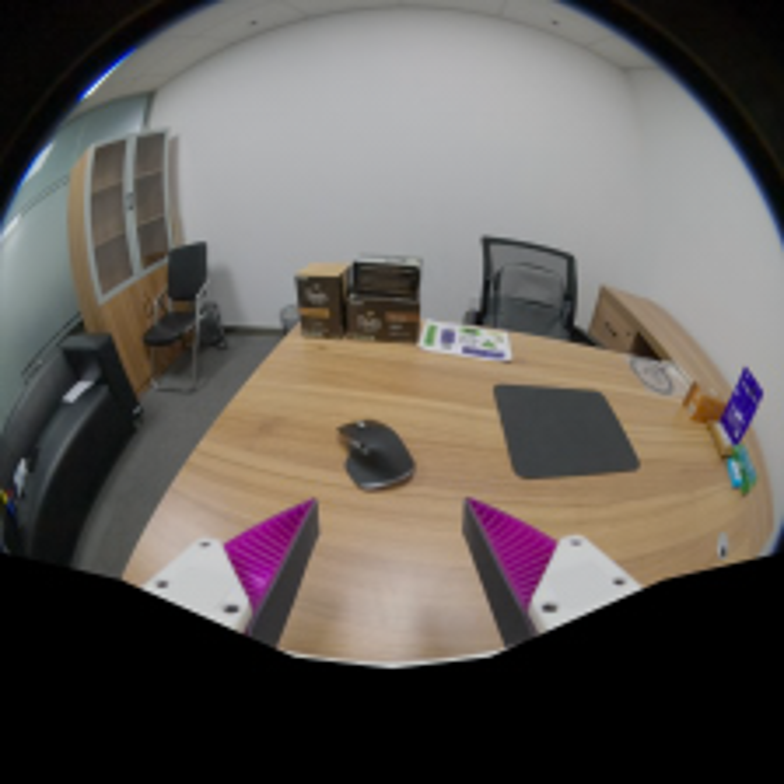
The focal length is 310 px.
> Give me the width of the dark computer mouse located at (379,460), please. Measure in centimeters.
7.4cm.
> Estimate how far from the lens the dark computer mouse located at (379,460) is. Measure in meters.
0.377m.
